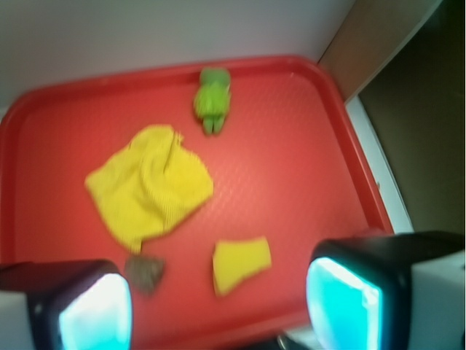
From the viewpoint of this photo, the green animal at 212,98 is 0.27 m away.
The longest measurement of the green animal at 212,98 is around 0.08 m.
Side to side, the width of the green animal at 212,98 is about 0.04 m.
